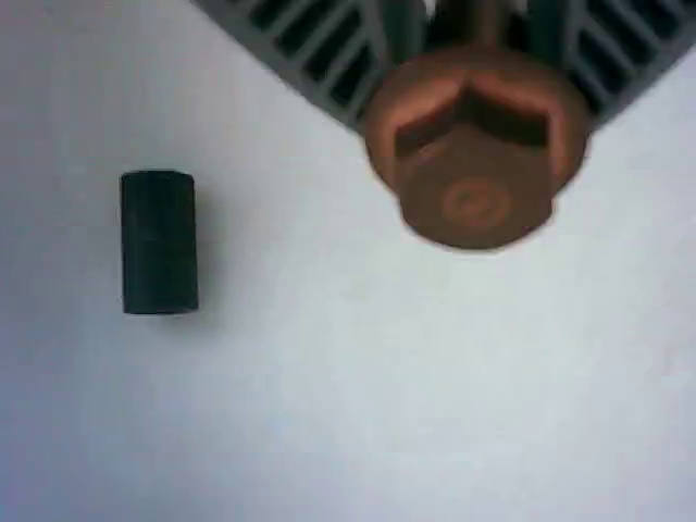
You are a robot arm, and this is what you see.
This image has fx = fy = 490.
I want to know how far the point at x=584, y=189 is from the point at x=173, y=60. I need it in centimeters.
22.2 cm
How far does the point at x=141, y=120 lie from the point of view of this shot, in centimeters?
24.5 cm
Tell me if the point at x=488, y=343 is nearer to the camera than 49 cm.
yes
